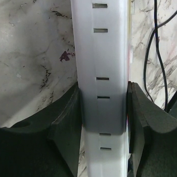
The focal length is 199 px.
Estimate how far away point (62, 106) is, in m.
0.096
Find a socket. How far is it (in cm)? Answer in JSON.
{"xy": [102, 39], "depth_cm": 11.2}
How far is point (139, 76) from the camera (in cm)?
26.1
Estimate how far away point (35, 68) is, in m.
0.146
